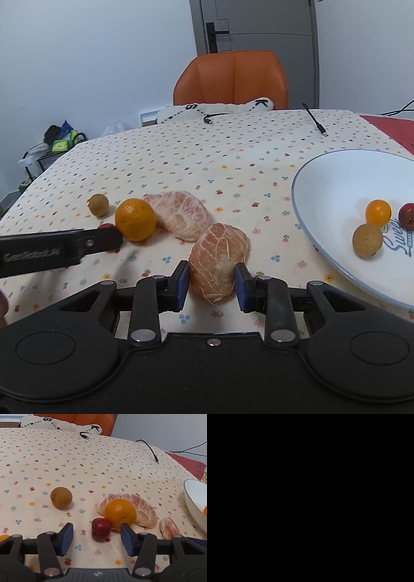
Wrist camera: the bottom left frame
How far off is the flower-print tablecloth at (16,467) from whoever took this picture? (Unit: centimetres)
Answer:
23.3
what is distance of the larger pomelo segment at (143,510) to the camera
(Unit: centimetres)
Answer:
21.9
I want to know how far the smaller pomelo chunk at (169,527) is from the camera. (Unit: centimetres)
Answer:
19.1
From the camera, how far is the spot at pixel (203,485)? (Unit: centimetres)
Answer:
34.2
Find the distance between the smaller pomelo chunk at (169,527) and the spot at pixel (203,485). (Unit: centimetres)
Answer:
24.0
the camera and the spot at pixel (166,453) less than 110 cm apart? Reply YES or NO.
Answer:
YES
